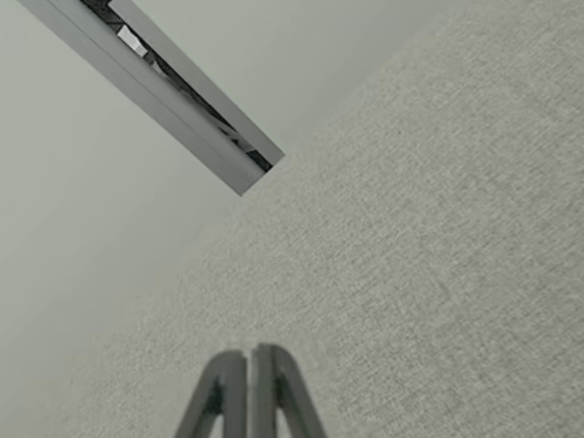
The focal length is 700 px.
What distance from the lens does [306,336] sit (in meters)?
0.268

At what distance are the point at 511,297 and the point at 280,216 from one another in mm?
168

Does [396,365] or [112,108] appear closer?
[396,365]

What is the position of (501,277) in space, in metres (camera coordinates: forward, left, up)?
(0.221, -0.064, -0.019)

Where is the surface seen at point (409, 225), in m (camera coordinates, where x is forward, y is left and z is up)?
(0.273, -0.044, -0.003)

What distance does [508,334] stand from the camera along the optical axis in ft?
0.670

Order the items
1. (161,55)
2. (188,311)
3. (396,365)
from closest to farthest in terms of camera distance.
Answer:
1. (396,365)
2. (188,311)
3. (161,55)

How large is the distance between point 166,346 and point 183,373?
3.6 cm

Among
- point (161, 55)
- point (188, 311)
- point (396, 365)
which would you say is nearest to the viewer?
point (396, 365)

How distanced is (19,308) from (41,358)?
0.071 meters

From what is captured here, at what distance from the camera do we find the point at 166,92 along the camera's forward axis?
27.29 inches

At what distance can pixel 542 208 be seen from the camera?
0.230 meters

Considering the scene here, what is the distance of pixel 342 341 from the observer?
251mm

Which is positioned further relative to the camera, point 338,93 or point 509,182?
point 338,93

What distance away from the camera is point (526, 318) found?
0.671 feet

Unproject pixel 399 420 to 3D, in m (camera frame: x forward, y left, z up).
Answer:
(0.209, -0.032, -0.061)

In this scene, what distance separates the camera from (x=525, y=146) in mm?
257

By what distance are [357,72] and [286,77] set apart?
2.71 inches

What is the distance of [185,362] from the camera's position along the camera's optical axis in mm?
321

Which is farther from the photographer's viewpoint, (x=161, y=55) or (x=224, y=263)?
(x=161, y=55)

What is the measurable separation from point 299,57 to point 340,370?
503mm

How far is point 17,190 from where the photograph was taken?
0.702 m

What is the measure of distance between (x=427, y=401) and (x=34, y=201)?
0.594 meters
